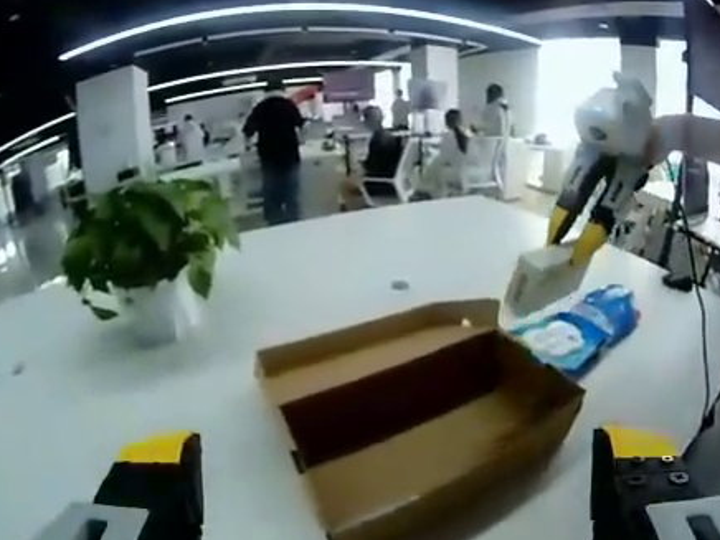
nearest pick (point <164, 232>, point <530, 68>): point <164, 232>
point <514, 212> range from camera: 3.9 ft
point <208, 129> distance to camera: 18.7 ft
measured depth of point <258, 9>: 10.6 ft
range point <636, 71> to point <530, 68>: 6.6 ft
